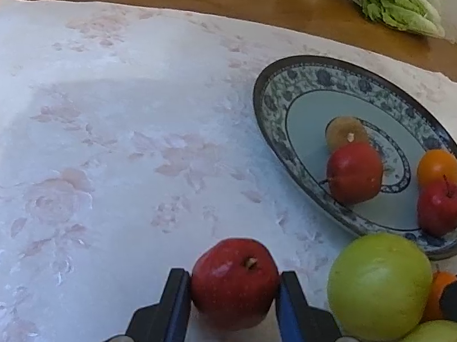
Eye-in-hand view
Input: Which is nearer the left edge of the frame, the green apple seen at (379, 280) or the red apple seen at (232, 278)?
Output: the red apple
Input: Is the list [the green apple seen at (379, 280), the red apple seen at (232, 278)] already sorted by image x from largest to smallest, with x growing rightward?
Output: yes
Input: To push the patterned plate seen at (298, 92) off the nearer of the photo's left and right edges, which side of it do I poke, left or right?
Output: left
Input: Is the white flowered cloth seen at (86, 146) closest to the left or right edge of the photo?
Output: left
